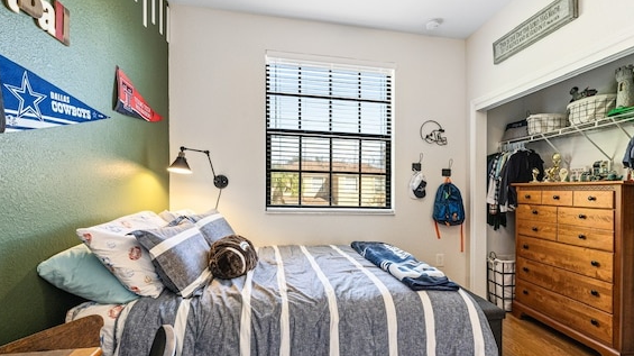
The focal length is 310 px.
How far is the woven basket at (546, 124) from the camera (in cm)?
282.0
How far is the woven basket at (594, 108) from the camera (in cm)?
239.5
